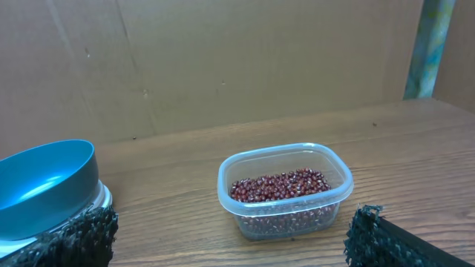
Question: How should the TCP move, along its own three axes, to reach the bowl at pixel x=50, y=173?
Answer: 311 millimeters left; 158 millimeters down; 260 millimeters forward.

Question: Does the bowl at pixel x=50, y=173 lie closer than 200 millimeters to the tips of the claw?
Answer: No.

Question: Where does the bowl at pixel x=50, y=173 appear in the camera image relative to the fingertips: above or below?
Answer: Above.

